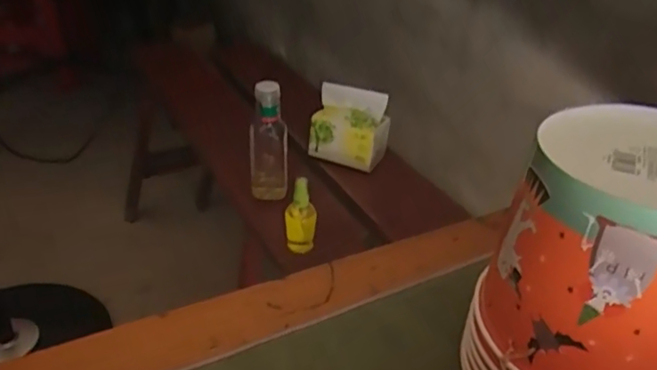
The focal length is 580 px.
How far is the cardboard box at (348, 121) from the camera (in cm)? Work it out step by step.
Endpoints: (358, 88), (342, 165)
Actual size: about 15.5 cm
Apparent size = sqrt((358 - 342)^2 + (165 - 88)^2) = 79 px
Distance from the camera = focal length * actual size / apparent size = 580 * 15.5 / 79 = 113.8 cm
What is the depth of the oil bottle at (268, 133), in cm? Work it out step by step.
Endpoints: (268, 80), (268, 200)
Actual size: about 20.9 cm
Apparent size = 200 - 80 = 120 px
Distance from the camera = focal length * actual size / apparent size = 580 * 20.9 / 120 = 101.0 cm
